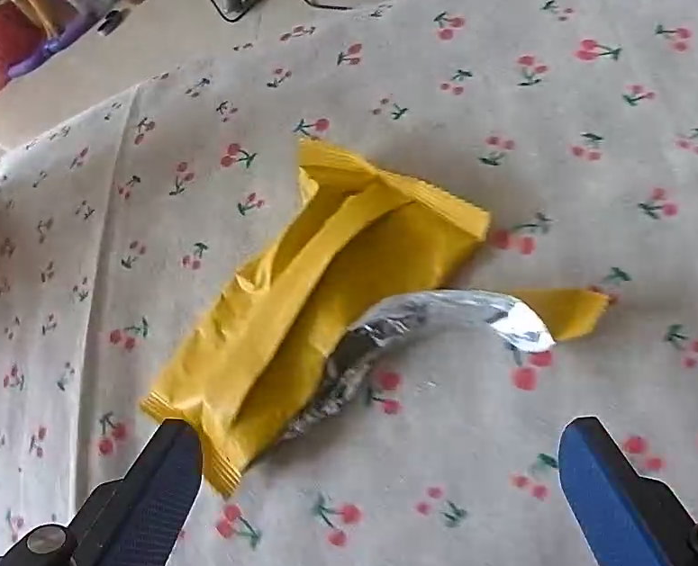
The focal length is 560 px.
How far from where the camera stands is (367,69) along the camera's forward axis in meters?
0.228

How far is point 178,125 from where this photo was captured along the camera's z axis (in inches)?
10.08

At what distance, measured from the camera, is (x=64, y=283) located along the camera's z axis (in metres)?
0.240

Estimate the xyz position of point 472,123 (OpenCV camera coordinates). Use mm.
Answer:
(46, -60, 199)

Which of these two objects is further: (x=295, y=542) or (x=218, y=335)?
(x=218, y=335)

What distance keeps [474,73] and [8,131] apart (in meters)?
1.162

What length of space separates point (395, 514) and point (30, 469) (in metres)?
0.163

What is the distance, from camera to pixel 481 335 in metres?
0.168

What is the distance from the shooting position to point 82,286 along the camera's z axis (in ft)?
0.769

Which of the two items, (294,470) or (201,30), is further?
(201,30)

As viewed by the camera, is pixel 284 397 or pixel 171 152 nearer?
pixel 284 397

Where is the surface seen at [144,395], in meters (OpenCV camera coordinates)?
(-0.079, 0.043, 0.202)

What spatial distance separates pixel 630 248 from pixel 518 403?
61 mm

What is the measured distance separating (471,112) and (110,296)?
16.8cm

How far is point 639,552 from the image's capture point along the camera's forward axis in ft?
0.229

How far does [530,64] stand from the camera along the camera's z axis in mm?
201

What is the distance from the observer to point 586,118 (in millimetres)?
183

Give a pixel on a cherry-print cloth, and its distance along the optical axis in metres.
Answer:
(693, 206), 0.156 metres
